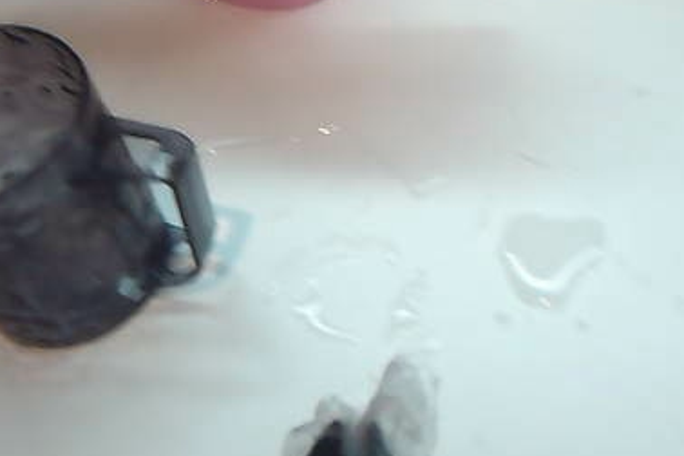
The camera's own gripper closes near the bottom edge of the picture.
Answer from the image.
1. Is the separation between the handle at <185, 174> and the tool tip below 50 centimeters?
yes
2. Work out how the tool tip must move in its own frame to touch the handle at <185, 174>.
8.2 centimeters left; 8.8 centimeters down; 17.5 centimeters forward
